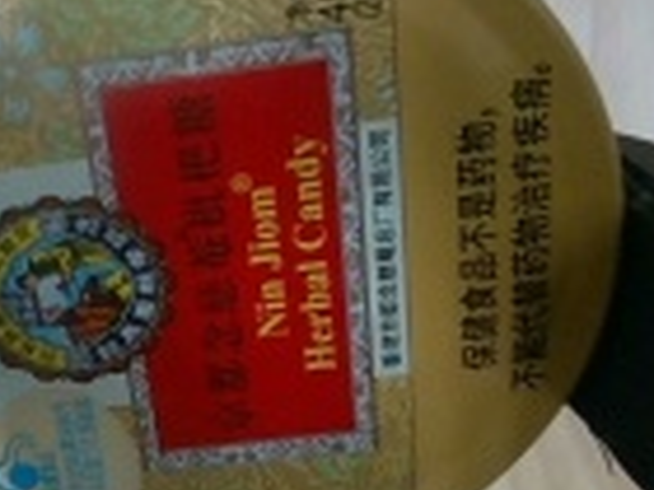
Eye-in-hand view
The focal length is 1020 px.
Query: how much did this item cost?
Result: the photo doesn't show what it cost, so i can't tell.
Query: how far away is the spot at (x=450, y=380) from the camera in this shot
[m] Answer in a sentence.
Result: From the lens, the spot at (x=450, y=380) is about 0.092 m away.
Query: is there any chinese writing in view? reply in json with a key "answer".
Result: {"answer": "yes"}
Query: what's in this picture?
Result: a blurry, sideways close-up of a gold container of nin jiom herbal candy with a red label and chinese text, with something dark next to it on a pale surface.
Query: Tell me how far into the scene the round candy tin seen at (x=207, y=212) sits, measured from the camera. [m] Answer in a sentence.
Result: The round candy tin seen at (x=207, y=212) is at a depth of 0.081 m.
